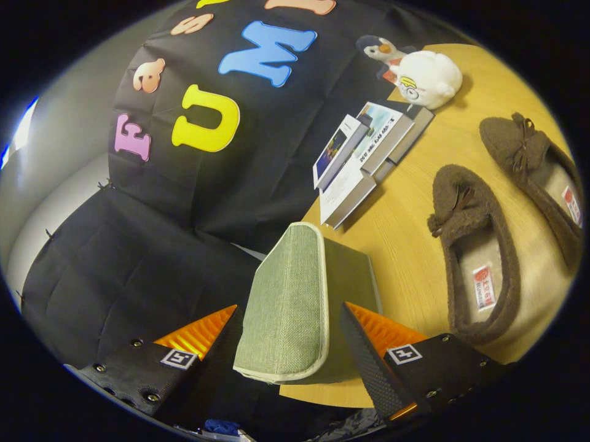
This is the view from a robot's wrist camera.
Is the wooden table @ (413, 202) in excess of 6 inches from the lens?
yes

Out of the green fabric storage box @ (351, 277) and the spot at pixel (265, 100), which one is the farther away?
It's the spot at pixel (265, 100).

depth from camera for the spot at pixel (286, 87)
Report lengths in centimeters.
57.7 centimeters.

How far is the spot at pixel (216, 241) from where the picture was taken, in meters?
Roughly 1.025 meters.

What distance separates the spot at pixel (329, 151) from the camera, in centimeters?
Estimated at 55.1 centimeters.

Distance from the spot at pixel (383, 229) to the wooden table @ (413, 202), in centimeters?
It's about 8.6 centimeters.

